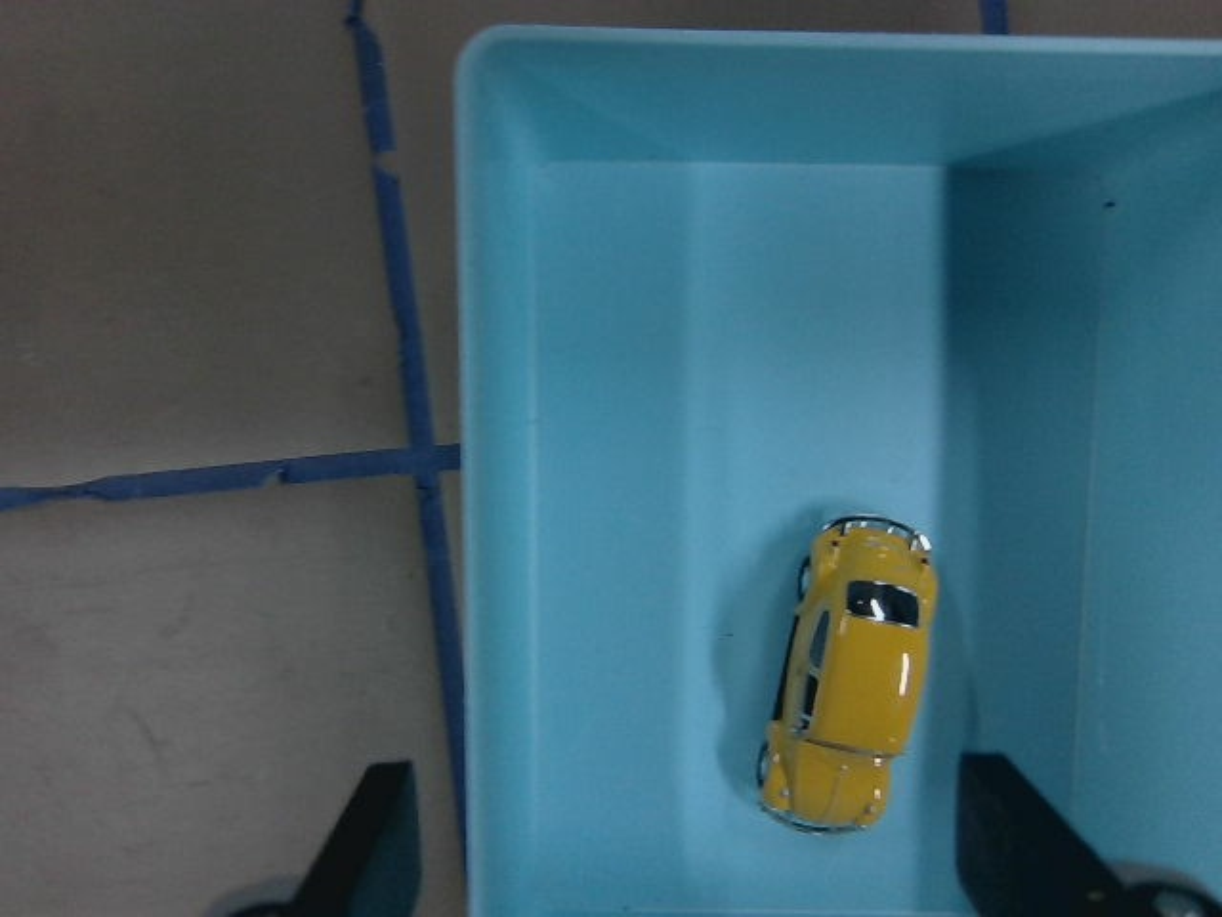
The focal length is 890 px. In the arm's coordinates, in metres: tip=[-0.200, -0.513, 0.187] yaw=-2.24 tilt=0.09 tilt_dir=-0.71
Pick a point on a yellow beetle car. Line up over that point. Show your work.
Yellow beetle car: at (850, 686)
Going straight down, the gripper lands at: (645, 595)
Gap right in the image ≈ 0.070 m
Gap up in the image ≈ -0.027 m
Image right, in the arm's axes = (cos(yaw), sin(yaw)) = (cos(-2.24), sin(-2.24)) = (-0.620, -0.784)
Image up, in the arm's axes = (-sin(yaw), cos(yaw)) = (0.784, -0.620)
Move = gap right * image right + gap up * image up = 0.070 * (-0.620, -0.784) + (-0.027) * (0.784, -0.620) = (-0.065, -0.038) m
Target = tip + move = (-0.200, -0.513) + (-0.065, -0.038) = (-0.265, -0.551) m
Distance to move = sqrt((-0.065)^2 + (-0.038)^2) = 0.075 m
Lined up already (within 0.02 m)? 0.075 >= 0.02, so no
